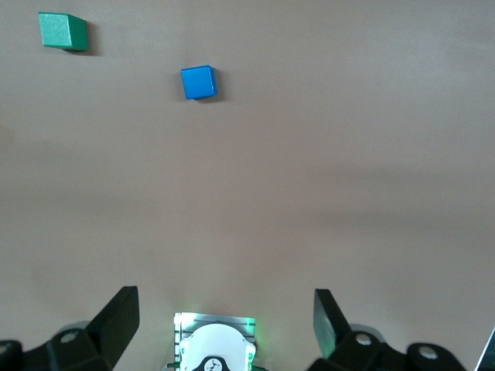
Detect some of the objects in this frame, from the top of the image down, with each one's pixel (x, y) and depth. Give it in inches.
1. green cube: [64, 31]; 19.0 in
2. blue cube: [199, 82]; 20.1 in

